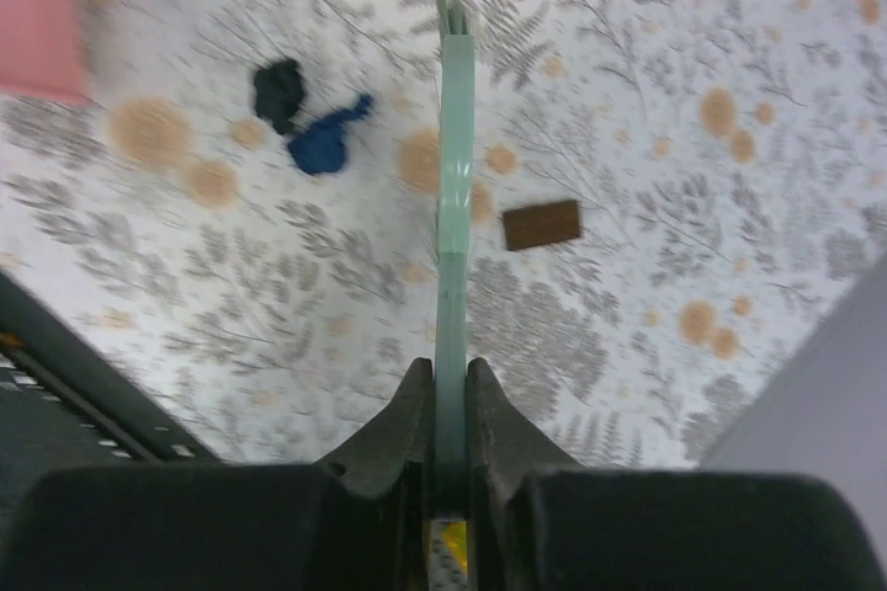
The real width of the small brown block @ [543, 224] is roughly 3.1 cm.
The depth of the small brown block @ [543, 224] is 39.2 cm.
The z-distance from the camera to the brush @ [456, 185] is 15.3 cm.
